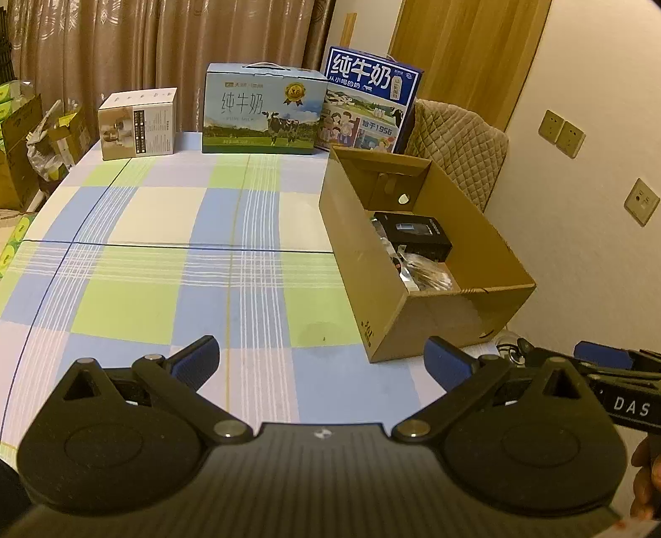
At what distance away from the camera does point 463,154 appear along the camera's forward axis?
87.3 centimetres

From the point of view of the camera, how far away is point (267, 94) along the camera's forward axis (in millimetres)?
600

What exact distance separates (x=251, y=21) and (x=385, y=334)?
1528mm

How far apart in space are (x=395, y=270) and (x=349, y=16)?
41.49 inches

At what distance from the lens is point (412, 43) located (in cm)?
65.6

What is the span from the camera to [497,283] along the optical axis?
0.422m

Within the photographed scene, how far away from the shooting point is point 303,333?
388 mm

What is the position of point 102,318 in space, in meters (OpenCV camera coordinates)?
(-0.292, 0.065, 0.322)

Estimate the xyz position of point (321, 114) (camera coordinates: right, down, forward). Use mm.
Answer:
(-21, -388, 723)

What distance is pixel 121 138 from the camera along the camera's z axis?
543mm

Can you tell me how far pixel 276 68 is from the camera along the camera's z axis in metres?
0.615

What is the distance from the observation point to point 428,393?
14.08 inches

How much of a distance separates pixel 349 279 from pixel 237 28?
144.5 centimetres

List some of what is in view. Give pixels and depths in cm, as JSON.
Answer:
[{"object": "black box", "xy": [414, 231], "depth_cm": 51.9}, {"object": "small white carton", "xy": [137, 122], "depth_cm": 53.6}, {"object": "dark-blue milk case", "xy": [367, 105], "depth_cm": 67.0}, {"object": "checked tablecloth", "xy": [162, 256], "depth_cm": 42.3}, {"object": "open cardboard box", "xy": [439, 314], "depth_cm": 32.2}, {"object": "quilted chair", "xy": [455, 142], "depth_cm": 84.4}]

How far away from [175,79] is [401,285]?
1.580m

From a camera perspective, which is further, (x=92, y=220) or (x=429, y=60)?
(x=429, y=60)

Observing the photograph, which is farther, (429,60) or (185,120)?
(185,120)
